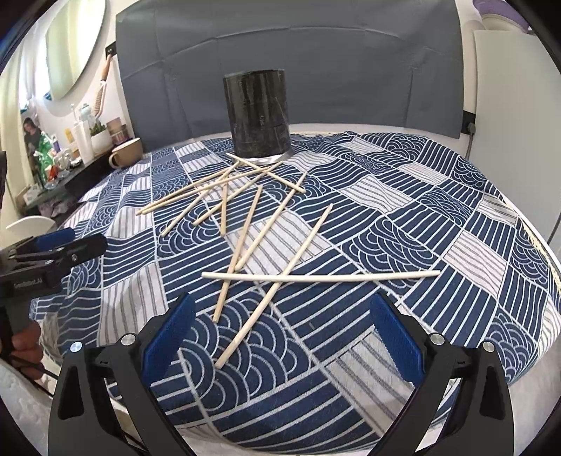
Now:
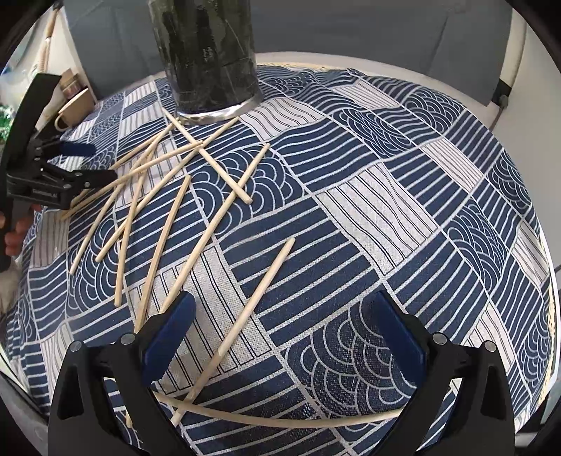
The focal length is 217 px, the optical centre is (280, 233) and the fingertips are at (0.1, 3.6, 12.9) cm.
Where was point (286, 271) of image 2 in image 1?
[331, 217]
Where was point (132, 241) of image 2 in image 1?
[227, 213]
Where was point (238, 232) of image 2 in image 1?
[301, 204]
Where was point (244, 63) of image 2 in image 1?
[285, 127]
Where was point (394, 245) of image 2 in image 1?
[387, 205]
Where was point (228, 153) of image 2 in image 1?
[283, 176]
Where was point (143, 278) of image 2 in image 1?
[240, 227]
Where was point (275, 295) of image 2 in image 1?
[327, 226]
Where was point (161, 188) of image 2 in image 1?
[241, 191]
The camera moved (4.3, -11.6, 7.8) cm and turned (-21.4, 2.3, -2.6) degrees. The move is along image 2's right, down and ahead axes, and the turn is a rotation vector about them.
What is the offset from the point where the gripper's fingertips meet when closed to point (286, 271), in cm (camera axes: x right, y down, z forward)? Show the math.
Match in image 1: (331, 217)
Lens distortion: small
Corrected for the turn = (331, 217) rotated by (21.4, -2.3, 2.6) degrees = (329, 132)
Shift in y = 132 - 271 = -139 px
Pixels from centre = 132 - 233 = -101 px
Depth = (focal length * move down - pixels from centre * move ahead) / shift = (217 * (-11.6) - (-101) * 7.8) / (-139) = (-2517.2 - (-787.8)) / (-139) = -1729.4 / (-139) = 12.4 cm
Right of the camera = (x - centre x) * depth / focal length = (286 - 280) * 12.4 / 217 = 0.3 cm
Down from the camera = (y - centre y) * depth / focal length = (271 - 233) * 12.4 / 217 = 2.2 cm
Offset = (right, down, depth) - fingertips = (0.3, 2.2, 12.4) - (0.1, 3.6, 12.9) = (0.2, -1.4, -0.5) cm
Between the fingers? maybe
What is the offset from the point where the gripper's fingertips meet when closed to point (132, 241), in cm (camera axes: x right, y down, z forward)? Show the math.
Match in image 1: (227, 213)
Lens distortion: large, but it mostly cancels out here
Corrected for the turn = (227, 213) rotated by (21.4, -2.3, 2.6) degrees = (214, 120)
Shift in y = 120 - 241 = -121 px
Pixels from centre = 120 - 233 = -113 px
Depth = (focal length * move down - pixels from centre * move ahead) / shift = (217 * (-11.6) - (-113) * 7.8) / (-121) = (-2517.2 - (-881.4)) / (-121) = -1635.8 / (-121) = 13.5 cm
Right of the camera: about -11.2 cm
Down from the camera: about 0.6 cm
Offset = (right, down, depth) - fingertips = (-11.2, 0.6, 13.5) - (0.1, 3.6, 12.9) = (-11.3, -3.0, 0.6) cm
Between the fingers? no
